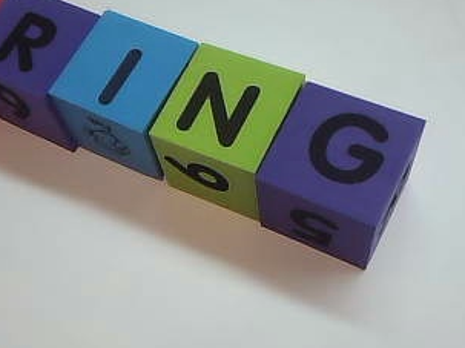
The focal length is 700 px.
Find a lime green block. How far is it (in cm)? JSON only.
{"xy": [211, 147], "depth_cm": 28.6}
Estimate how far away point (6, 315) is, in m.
0.324
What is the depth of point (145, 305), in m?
0.315
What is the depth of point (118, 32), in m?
0.320
